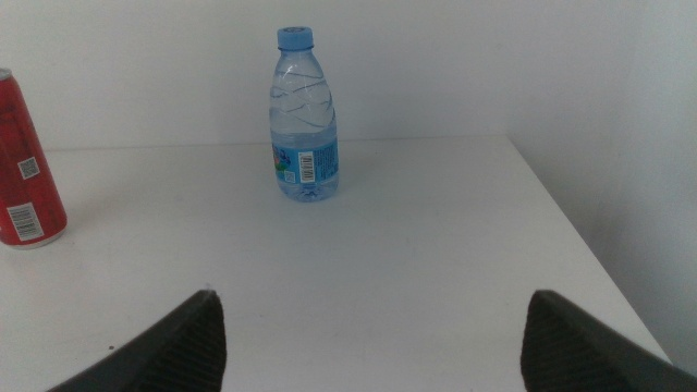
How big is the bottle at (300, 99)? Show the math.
Actual size ~ 16.6 cm
Endpoints: (295, 28), (309, 200)
Apparent size = sqrt((309 - 295)**2 + (200 - 28)**2) = 173 px
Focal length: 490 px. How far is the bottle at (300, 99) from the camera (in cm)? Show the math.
Depth = focal length * actual size / apparent size = 490 * 16.6 / 173 = 47.0 cm
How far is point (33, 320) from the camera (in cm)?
36.4
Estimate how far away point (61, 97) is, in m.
0.604
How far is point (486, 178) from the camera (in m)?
0.543
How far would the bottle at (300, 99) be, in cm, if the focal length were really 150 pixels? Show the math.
Depth = focal length * actual size / apparent size = 150 * 16.6 / 173 = 14.4 cm
